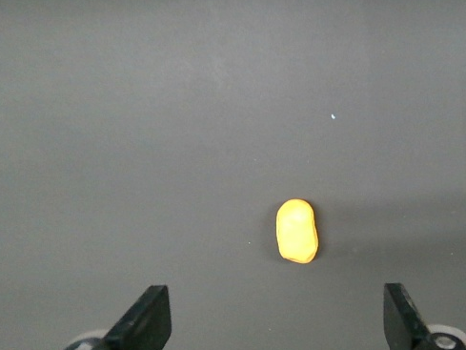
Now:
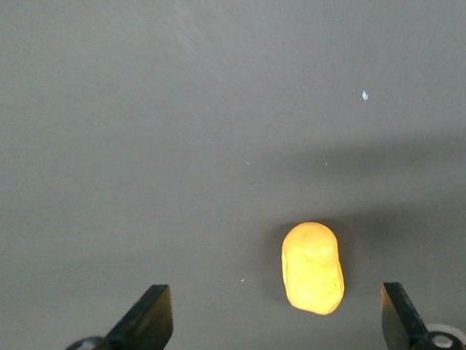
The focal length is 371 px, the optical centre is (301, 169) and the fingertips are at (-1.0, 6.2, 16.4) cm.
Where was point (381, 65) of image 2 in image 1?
[343, 97]
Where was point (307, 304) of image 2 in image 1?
[292, 254]
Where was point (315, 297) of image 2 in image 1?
[298, 248]
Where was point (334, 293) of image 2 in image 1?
[311, 245]
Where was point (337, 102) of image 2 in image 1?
[315, 120]
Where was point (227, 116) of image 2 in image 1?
[242, 129]
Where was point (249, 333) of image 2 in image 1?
[252, 280]
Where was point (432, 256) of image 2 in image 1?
[382, 230]
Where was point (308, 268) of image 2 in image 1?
[294, 228]
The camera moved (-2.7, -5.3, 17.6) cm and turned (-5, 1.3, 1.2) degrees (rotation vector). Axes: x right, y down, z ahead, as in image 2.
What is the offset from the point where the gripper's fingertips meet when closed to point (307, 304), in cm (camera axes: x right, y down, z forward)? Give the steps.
Match in image 1: (292, 254)
Lens distortion: small
Without the rotation = (292, 254) rotated by (5, -1.3, -1.2) degrees = (285, 221)
Disparity in y = 221 − 304 = -83 px
Pixels from centre = 221 − 169 = 52 px
Depth = (focal length × move down − pixels from centre × move ahead) / disparity = (371 × (-5.3) − 52 × 17.6) / (-83) = (-1966.3 − 915.2) / (-83) = -2881.5 / (-83) = 34.7 cm
Right of the camera ≈ 0.6 cm
Down from the camera ≈ 12.8 cm
From the fingertips = (right, down, depth) − fingertips = (0.6, 12.8, 34.7) − (-1.0, 6.2, 16.4) = (1.6, 6.6, 18.3) cm
Between the fingers? no
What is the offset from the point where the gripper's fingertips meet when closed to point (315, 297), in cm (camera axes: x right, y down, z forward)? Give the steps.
Match in image 1: (298, 248)
Lens distortion: small
Without the rotation = (298, 248) rotated by (5, -1.3, -1.2) degrees = (291, 215)
Disparity in y = 215 − 297 = -82 px
Pixels from centre = 215 − 169 = 46 px
Depth = (focal length × move down − pixels from centre × move ahead) / disparity = (371 × (-5.3) − 46 × 17.6) / (-82) = (-1966.3 − 809.6) / (-82) = -2775.9 / (-82) = 33.9 cm
Right of the camera = (x − centre x) × depth / focal length = (315 − 301) × 33.9 / 371 = 1.3 cm
Down from the camera = (y − centre y) × depth / focal length = (297 − 169) × 33.9 / 371 = 11.7 cm
From the fingertips = (right, down, depth) − fingertips = (1.3, 11.7, 33.9) − (-1.0, 6.2, 16.4) = (2.3, 5.5, 17.5) cm
Between the fingers? no
